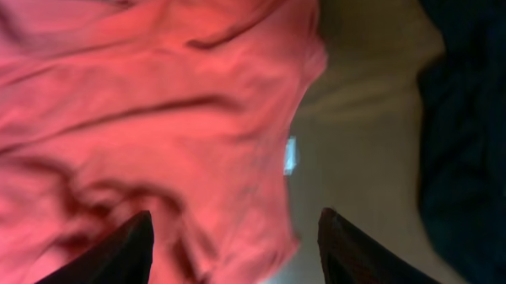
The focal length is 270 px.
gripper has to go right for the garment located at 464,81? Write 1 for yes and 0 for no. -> 1
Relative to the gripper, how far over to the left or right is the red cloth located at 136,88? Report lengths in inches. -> Best guess: 4.1 in to the left.
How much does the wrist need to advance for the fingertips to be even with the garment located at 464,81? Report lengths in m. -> Estimated 0.176 m.
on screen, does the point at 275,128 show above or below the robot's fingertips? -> The point at 275,128 appears above the robot's fingertips in the photo.
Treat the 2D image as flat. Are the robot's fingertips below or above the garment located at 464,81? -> The robot's fingertips appear below the garment located at 464,81 in the 2D image.
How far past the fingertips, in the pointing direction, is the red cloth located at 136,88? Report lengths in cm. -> Looks like 21.0 cm.
